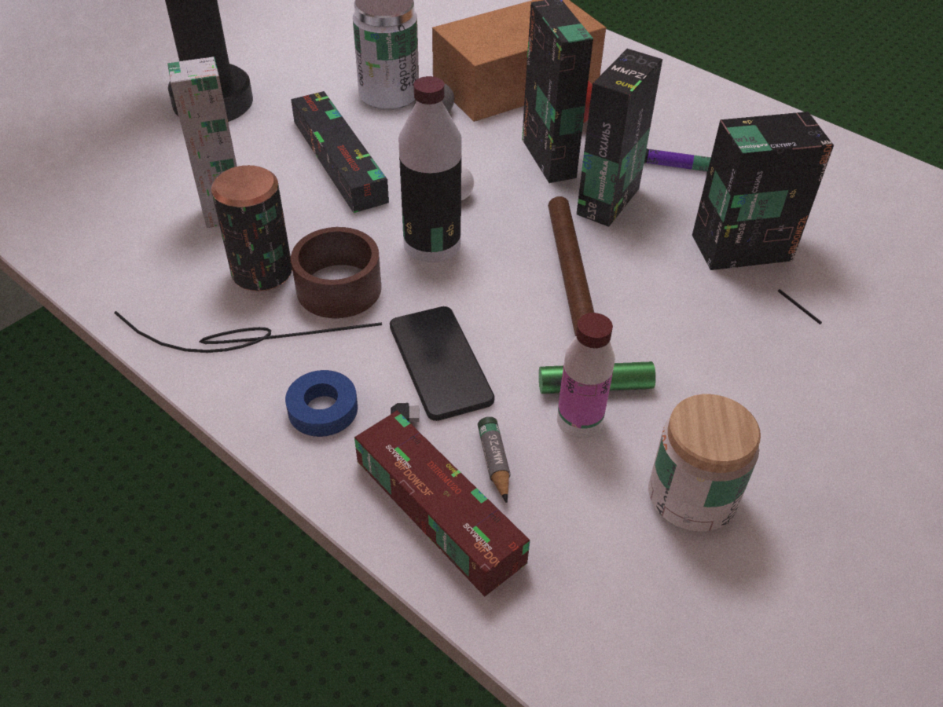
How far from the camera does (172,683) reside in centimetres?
142.1

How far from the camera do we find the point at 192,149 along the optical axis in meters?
0.992

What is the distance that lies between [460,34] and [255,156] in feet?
1.029

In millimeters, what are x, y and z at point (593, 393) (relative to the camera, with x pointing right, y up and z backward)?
(108, -36, -824)

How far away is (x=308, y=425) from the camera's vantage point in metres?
0.857

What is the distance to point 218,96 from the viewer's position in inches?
37.69

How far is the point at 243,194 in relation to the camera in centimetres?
91.7

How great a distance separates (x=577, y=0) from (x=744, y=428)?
97.91 inches

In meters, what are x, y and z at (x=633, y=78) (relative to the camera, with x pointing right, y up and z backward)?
(0.170, 0.289, -0.976)

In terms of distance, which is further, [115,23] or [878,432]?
[115,23]

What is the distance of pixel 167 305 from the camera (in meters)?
0.983

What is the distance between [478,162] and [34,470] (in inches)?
41.56

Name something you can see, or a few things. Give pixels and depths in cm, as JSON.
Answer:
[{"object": "jar", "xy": [704, 462], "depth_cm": 73.4}]

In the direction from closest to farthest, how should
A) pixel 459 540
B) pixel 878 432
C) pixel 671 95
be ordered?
pixel 459 540 → pixel 878 432 → pixel 671 95

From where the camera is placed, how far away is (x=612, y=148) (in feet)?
3.309

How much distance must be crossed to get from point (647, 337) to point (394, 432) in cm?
29.9

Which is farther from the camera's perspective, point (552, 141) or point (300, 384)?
point (552, 141)

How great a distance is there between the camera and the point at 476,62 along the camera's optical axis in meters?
1.170
